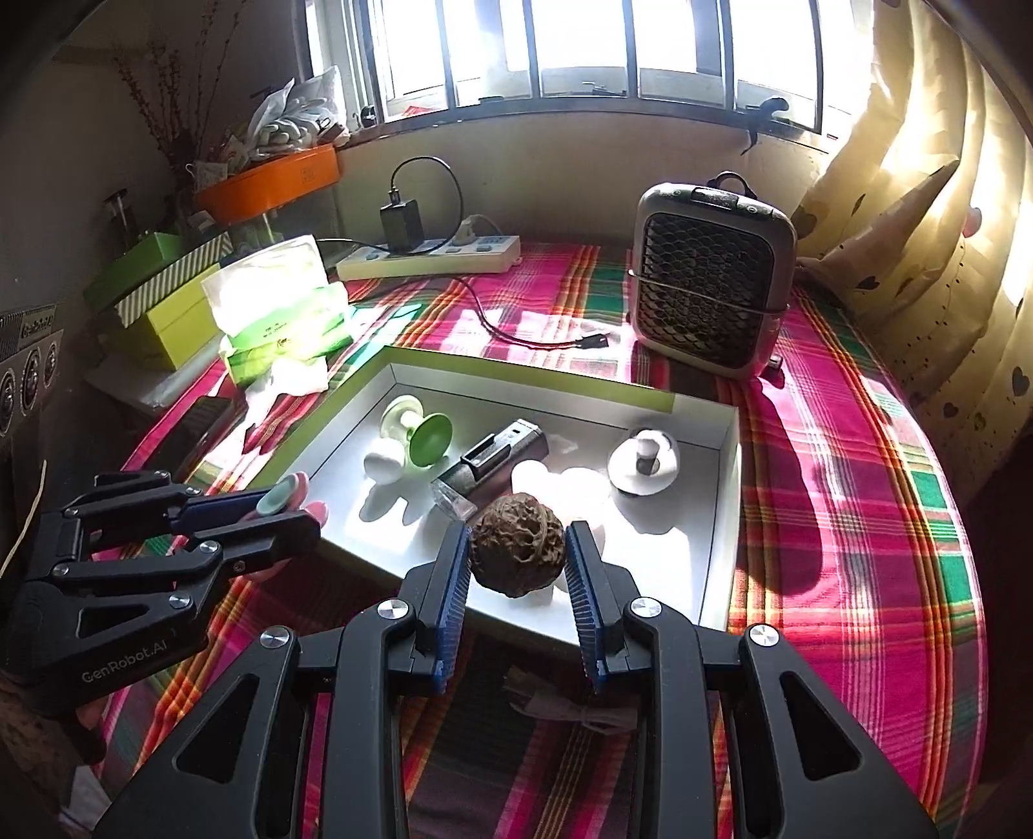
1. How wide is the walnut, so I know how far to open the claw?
26 mm
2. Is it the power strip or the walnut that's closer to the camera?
the walnut
